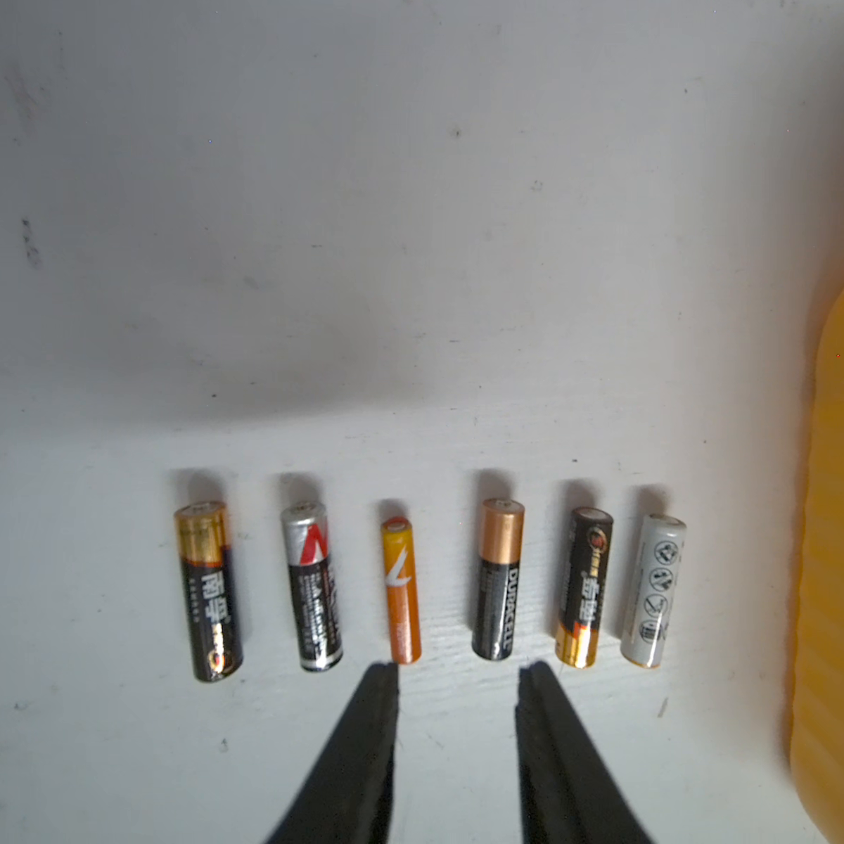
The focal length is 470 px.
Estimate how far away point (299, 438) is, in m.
0.147
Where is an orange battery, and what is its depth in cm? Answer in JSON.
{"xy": [400, 564], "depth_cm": 14.9}
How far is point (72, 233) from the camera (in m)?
0.131
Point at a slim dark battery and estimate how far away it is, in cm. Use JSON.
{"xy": [203, 520], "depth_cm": 13.6}
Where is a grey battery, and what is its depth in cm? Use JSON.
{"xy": [662, 532], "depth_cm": 15.8}
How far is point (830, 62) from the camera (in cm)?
15.6
